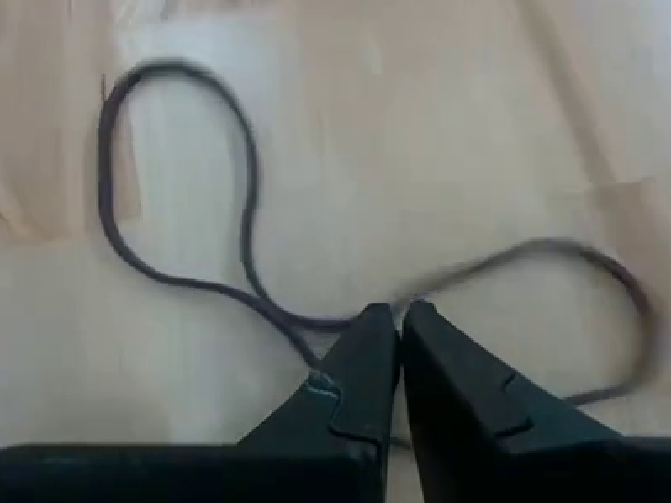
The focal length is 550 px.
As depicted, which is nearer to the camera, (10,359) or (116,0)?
(10,359)

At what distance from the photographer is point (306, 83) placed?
128mm

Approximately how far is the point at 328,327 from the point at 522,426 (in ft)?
0.18

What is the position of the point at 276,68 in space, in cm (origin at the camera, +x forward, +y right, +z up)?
(12.9, -1.4, 4.3)

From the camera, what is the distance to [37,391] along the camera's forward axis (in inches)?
4.32

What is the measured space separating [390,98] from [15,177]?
8.6 cm

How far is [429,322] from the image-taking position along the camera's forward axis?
9.5 centimetres

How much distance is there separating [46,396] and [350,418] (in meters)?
0.07

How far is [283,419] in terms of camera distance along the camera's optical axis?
0.06 meters

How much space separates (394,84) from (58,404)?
0.324ft

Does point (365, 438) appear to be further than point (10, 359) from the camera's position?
No

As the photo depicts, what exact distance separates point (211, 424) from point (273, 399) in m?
0.01

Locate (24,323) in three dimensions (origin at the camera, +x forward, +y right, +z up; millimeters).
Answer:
(113, -63, -15)

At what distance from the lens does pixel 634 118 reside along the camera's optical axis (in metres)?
0.12

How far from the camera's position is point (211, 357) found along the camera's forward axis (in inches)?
4.37

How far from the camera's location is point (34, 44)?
0.430ft

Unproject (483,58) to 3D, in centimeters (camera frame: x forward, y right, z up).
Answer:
(12.9, 3.6, 4.7)

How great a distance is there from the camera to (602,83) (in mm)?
127

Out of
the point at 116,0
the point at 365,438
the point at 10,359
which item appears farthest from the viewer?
the point at 116,0

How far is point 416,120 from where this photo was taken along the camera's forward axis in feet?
0.41

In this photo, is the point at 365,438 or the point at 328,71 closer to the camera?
the point at 365,438

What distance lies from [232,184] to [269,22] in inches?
1.68

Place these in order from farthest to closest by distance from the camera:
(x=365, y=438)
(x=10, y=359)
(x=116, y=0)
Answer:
(x=116, y=0), (x=10, y=359), (x=365, y=438)
